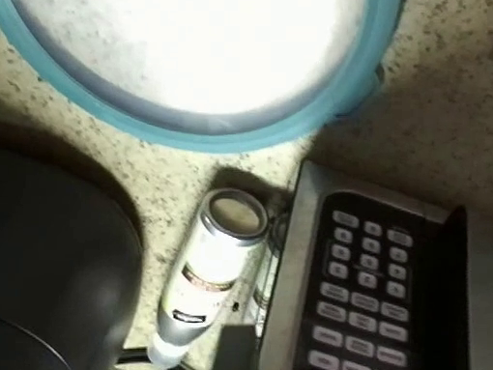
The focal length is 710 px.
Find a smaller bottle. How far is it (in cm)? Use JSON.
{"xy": [233, 219], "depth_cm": 53.0}
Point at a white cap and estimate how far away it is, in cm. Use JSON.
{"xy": [164, 352], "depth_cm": 65.0}
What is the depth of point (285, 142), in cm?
49.0
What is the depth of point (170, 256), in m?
0.61
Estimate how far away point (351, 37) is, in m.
0.44
